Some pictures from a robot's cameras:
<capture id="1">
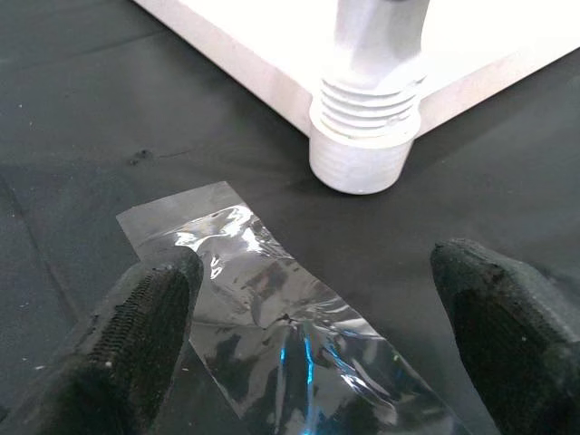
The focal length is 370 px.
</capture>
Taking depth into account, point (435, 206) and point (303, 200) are 7 cm apart.
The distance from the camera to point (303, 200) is 19 cm.
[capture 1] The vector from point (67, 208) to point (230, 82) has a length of 13 cm.
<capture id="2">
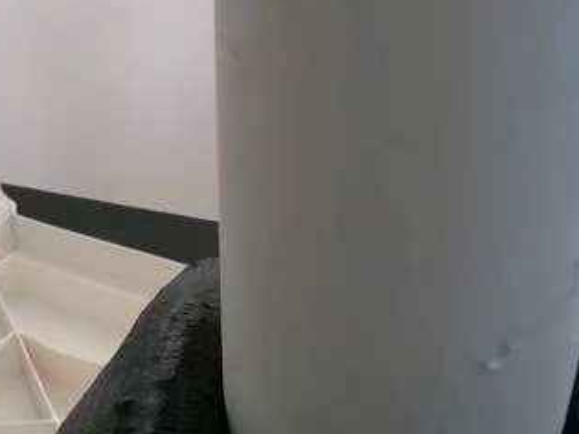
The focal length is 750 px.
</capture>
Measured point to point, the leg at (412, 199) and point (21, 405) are 44 cm apart.
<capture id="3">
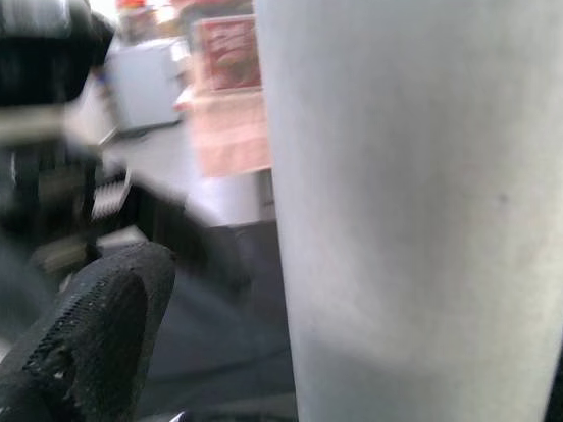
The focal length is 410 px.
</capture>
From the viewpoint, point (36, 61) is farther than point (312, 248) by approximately 7 cm.
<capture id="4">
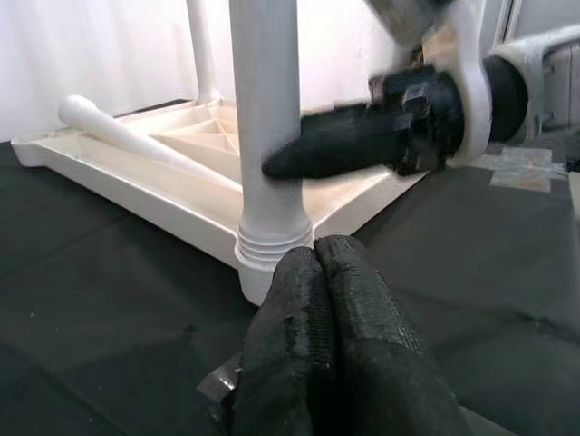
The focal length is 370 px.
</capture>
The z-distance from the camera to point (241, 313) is 23 cm.
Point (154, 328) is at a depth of 22 cm.
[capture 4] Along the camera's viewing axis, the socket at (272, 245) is 22 cm out.
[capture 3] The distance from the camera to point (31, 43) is 13 cm.
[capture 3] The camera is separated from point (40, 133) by 15 cm.
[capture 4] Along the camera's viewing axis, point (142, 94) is 75 cm out.
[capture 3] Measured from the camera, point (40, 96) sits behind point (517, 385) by 8 cm.
